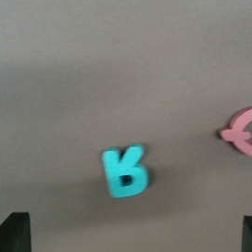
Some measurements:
need width of the teal letter at (x=126, y=170)
A: 6.9 centimetres B: 4.3 centimetres C: 2.7 centimetres

C

